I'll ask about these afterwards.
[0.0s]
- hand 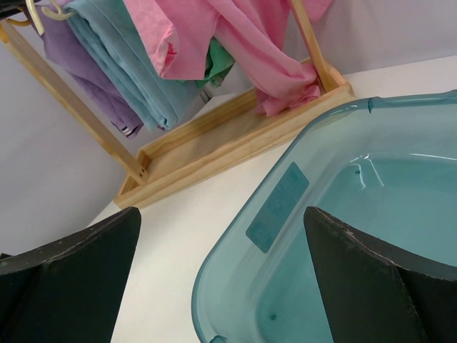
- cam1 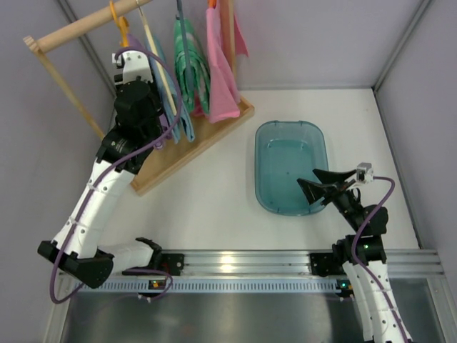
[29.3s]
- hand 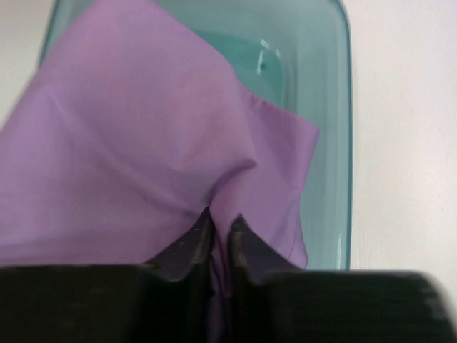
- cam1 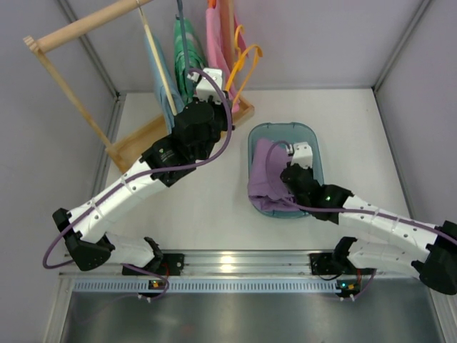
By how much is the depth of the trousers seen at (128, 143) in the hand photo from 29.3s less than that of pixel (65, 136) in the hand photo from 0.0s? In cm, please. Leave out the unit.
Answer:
61
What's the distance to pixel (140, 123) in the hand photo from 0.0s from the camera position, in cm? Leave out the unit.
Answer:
56
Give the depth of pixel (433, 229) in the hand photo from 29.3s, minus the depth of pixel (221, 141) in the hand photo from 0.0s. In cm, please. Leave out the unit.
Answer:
-39
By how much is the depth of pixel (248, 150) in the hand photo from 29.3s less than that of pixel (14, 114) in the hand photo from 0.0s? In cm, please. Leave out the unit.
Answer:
55
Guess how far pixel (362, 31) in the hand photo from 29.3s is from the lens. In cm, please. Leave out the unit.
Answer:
36
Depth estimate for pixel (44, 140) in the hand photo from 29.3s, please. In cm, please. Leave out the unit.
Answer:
18
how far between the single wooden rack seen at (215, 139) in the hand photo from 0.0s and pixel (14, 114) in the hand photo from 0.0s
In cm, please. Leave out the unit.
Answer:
51
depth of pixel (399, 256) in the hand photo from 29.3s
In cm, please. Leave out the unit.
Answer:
31
